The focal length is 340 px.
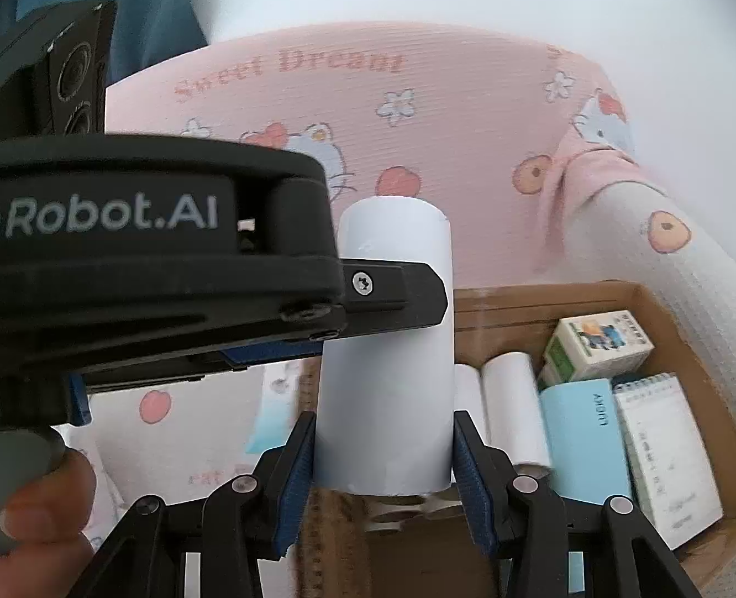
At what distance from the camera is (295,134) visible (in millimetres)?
448

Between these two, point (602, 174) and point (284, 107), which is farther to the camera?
point (284, 107)

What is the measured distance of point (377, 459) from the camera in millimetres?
86

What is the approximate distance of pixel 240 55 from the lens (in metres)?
0.378

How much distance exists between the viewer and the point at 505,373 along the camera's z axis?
0.234m

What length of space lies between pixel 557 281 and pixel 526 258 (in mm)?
63

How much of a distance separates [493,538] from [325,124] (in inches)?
19.62

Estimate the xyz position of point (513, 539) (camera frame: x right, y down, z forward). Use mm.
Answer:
(31, 51, 54)

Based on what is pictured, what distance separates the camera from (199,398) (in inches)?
15.28

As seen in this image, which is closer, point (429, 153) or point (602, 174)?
point (602, 174)

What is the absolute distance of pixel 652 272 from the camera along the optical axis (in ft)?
0.793

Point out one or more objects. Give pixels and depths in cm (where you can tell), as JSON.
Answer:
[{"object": "spiral notepad", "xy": [666, 449]}, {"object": "blue notebook", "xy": [583, 444], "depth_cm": 18.1}]

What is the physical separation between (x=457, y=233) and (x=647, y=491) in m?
0.425

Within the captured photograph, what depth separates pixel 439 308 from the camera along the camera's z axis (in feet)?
0.326

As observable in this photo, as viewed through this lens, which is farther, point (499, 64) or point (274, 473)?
point (499, 64)

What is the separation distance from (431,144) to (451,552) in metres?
0.495

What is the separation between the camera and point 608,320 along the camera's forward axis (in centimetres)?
22.6

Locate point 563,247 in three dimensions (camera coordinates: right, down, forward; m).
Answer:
(0.276, -0.079, 0.423)
